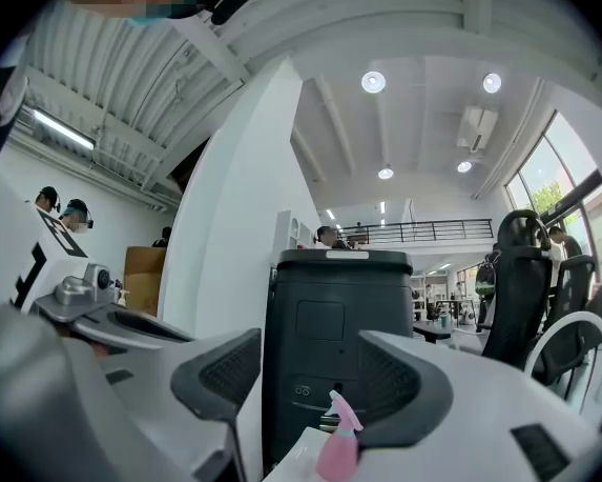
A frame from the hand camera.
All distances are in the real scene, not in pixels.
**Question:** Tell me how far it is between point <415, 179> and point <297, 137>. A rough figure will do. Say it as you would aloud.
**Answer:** four hundred forty-nine centimetres

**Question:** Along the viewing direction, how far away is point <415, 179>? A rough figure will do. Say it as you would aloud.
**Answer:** four hundred ninety-five centimetres

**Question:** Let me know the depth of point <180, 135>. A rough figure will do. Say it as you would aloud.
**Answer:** one hundred thirty-four centimetres

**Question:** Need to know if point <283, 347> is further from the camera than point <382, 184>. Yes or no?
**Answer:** no

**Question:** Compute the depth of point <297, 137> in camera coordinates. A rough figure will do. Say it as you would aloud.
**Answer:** four hundred twenty-one centimetres

